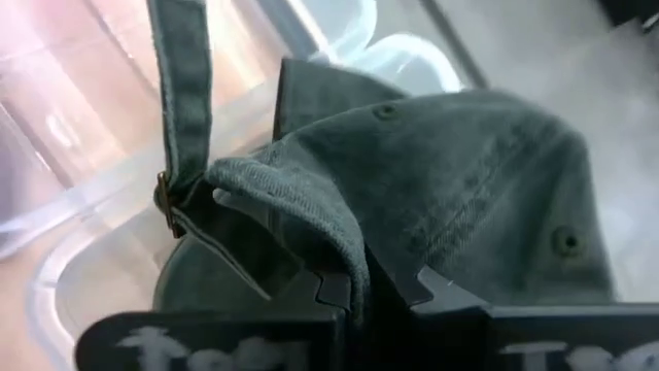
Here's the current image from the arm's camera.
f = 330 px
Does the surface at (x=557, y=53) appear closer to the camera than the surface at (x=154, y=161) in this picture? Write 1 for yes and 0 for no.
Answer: 0
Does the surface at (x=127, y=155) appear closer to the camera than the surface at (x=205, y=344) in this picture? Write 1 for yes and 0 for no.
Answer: 0
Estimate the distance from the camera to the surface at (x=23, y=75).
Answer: 26.9 cm
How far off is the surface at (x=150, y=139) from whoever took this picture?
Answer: 29.6 cm
